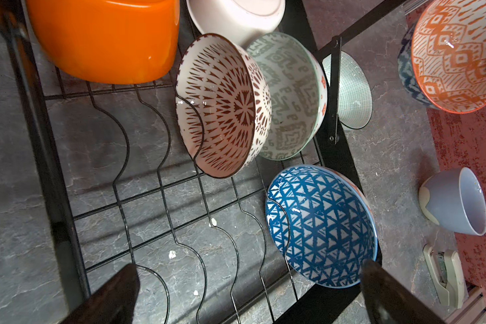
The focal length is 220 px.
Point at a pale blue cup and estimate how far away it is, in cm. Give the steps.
Pixel: (452, 203)
Endpoints: (421, 210), (484, 199)
Size in pixels = sqrt((484 - 421)^2 + (210 - 199)^2) = 64 px
Real size: about 12.7 cm
Depth = focal length * real size / size in pixels = 220 * 12.7 / 64 = 43.7 cm
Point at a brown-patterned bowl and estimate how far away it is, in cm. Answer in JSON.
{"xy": [222, 100], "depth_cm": 24.0}
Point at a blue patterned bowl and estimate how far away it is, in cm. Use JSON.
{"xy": [330, 243], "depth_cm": 24.1}
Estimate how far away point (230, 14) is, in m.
0.219
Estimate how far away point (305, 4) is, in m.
0.404
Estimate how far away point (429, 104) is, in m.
0.258
